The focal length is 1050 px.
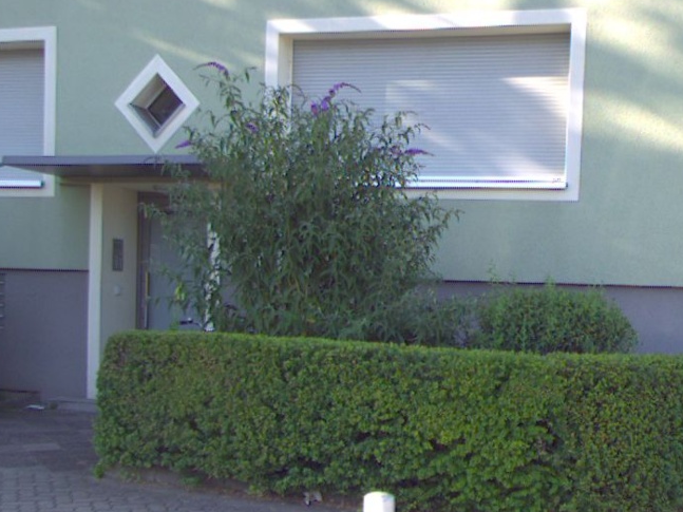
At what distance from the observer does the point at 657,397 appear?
21.7ft

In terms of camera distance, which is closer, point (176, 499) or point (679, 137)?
point (176, 499)

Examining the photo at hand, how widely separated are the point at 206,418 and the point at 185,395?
0.21 m

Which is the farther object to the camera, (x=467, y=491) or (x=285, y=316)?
(x=285, y=316)

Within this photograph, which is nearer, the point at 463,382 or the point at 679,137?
the point at 463,382

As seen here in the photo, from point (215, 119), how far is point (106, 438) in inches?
100

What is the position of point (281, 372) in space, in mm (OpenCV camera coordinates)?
(-389, 726, 6790)

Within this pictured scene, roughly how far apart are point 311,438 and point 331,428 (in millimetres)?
175

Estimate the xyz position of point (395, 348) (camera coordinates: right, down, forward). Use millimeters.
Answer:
(345, 572, 6621)

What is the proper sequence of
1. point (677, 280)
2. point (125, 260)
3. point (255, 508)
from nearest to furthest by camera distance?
point (255, 508) < point (677, 280) < point (125, 260)

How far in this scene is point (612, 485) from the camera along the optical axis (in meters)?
6.31

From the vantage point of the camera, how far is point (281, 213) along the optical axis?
764cm

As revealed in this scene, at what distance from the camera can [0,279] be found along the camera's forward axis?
11.4m

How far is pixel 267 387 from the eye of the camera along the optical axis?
22.3 feet

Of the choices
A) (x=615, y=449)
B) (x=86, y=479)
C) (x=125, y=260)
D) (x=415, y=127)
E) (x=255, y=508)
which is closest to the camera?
(x=615, y=449)

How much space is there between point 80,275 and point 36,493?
478cm

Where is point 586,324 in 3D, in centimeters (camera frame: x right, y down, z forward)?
(186, 50, 787)

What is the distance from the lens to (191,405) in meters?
7.05

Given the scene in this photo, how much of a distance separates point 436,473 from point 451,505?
0.26m

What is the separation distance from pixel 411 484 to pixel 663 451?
1.64 m

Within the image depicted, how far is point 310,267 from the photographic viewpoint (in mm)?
8109

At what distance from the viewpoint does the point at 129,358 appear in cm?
724

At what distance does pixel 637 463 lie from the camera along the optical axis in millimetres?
6354
